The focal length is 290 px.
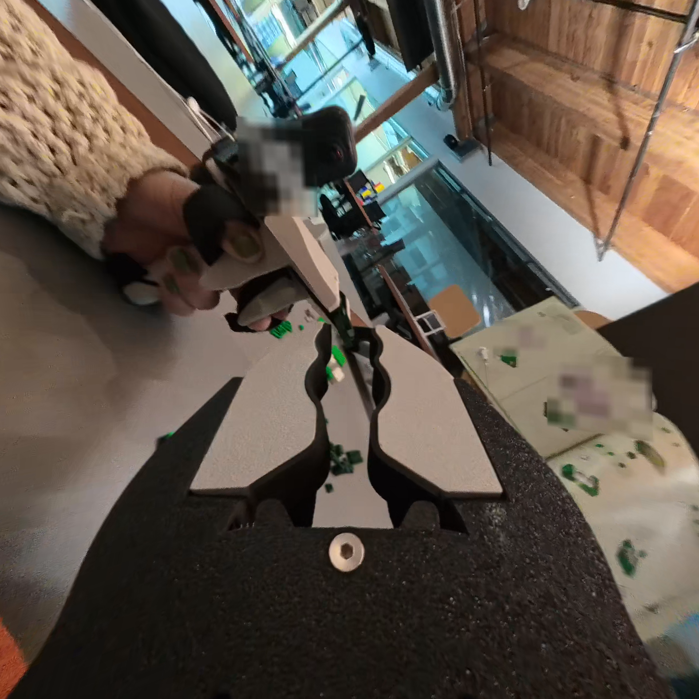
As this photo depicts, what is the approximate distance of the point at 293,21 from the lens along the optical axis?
487.8 cm

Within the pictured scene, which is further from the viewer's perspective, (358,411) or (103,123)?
(358,411)

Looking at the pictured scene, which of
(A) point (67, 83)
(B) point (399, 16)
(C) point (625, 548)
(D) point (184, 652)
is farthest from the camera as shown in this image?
(B) point (399, 16)

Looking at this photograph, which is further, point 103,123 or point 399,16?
point 399,16

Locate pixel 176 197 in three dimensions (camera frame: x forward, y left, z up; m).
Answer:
(0.162, 0.096, 0.084)

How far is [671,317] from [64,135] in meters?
0.645

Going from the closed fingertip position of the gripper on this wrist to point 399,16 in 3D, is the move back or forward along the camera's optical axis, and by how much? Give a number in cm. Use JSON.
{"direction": "forward", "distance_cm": 375.2}

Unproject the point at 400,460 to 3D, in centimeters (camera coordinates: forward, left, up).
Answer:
(6.9, -1.2, -2.6)

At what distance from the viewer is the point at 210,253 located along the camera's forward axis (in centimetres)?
15.2

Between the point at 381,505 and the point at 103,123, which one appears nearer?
the point at 103,123

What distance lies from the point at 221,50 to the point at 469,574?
1410 mm

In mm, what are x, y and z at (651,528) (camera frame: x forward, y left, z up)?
(323, -333, -196)

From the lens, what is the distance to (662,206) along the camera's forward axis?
3.108 metres

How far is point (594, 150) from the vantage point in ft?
11.454

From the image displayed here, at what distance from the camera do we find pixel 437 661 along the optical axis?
0.039 m

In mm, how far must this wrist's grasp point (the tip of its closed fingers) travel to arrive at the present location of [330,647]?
115

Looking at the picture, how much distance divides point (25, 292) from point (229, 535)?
0.571 feet

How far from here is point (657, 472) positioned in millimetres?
332

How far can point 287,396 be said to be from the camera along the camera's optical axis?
0.284 feet

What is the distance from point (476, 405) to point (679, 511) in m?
0.450

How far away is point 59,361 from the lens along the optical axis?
0.458 ft

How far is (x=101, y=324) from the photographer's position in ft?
0.544

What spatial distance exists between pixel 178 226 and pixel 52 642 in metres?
0.179

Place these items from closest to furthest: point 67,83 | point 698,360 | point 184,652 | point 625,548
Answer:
point 184,652 → point 67,83 → point 625,548 → point 698,360

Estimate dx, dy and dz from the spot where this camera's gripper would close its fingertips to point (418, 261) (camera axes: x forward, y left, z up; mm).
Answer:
(4844, -1167, 1486)

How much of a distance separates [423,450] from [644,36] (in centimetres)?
428.5

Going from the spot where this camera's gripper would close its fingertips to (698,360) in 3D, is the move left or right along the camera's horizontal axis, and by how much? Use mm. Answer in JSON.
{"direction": "right", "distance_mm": 457}
